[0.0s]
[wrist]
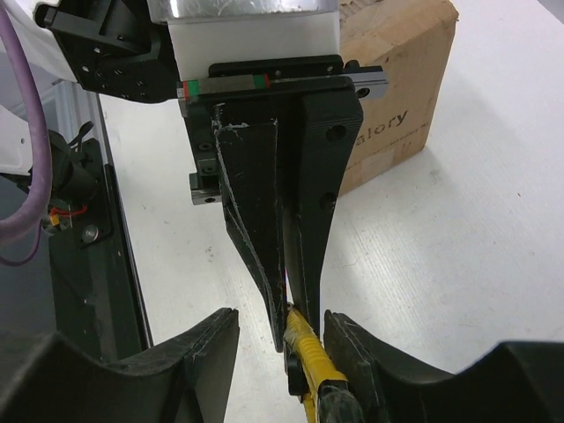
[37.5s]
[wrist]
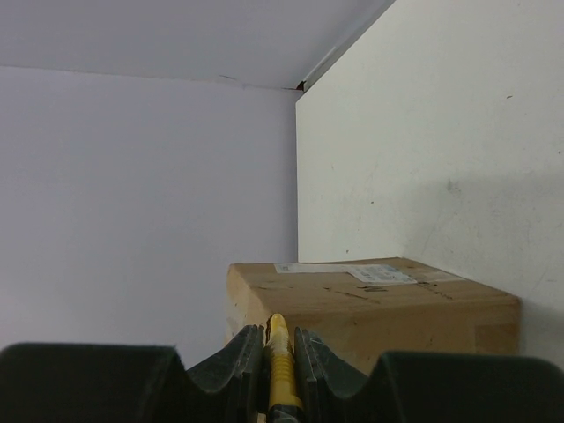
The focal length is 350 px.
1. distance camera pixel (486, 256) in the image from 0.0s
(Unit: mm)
394 mm.
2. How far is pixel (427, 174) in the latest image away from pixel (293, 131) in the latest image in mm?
412 mm.
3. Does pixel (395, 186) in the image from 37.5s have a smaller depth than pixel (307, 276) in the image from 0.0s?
No.
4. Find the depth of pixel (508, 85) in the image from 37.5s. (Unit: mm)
258 mm.
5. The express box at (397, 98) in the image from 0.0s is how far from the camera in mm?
326 mm.
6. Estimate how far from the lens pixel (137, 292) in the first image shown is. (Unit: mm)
509 mm.
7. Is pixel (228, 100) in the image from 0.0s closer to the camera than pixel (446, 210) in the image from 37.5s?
Yes.
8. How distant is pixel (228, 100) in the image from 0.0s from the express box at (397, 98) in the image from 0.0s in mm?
259 mm.
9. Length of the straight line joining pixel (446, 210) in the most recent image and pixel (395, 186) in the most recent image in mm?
84 mm.
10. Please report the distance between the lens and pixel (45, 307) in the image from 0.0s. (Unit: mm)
535 mm.
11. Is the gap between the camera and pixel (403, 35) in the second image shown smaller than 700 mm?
Yes.
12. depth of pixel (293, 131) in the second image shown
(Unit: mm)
720 mm.
